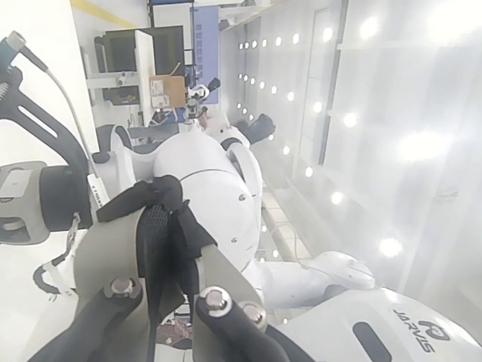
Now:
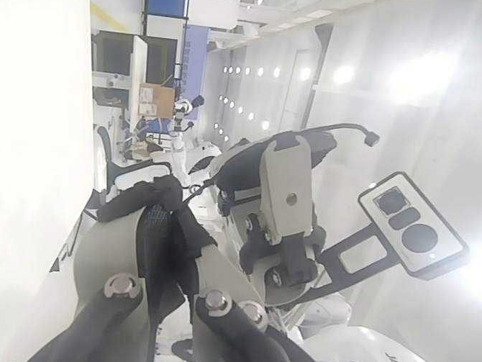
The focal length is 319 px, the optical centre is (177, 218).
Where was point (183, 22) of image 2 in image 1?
[190, 6]
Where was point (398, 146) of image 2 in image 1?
[442, 94]
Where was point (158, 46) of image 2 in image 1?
[164, 35]
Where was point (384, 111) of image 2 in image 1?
[421, 58]
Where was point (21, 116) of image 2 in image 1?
[11, 128]
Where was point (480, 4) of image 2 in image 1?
out of view
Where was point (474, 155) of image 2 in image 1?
out of view
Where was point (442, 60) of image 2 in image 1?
out of view
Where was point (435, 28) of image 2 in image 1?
out of view
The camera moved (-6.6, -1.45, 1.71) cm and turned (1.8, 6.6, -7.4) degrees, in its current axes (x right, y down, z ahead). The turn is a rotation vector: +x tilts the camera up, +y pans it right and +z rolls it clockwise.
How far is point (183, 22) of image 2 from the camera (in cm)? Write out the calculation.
In image 1: (190, 6)
Lens distortion: small
Corrected for the turn = (190, 6) rotated by (-1.8, -6.6, 7.4) degrees = (179, 22)
Disparity in x = 179 − 183 = -4 px, too small to triangulate
Depth by eye ≈ 561.3 cm
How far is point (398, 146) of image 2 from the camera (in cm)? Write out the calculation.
In image 1: (442, 94)
Lens distortion: small
Corrected for the turn = (442, 94) rotated by (-1.8, -6.6, 7.4) degrees = (394, 145)
Disparity in x = 394 − 398 = -4 px, too small to triangulate
Depth by eye ≈ 429.5 cm
